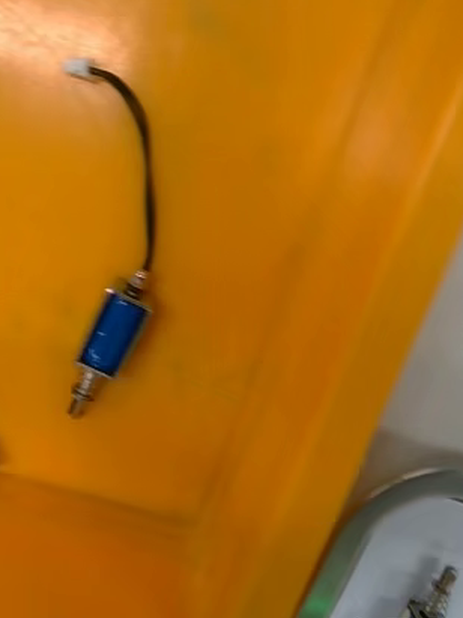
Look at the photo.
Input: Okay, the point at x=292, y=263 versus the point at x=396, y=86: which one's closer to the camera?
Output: point at x=396, y=86
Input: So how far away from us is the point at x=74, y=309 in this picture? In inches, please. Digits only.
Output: 8.0
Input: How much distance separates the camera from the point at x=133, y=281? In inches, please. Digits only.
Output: 7.5
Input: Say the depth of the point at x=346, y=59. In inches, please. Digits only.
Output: 7.5
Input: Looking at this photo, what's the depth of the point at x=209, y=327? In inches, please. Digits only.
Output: 8.1
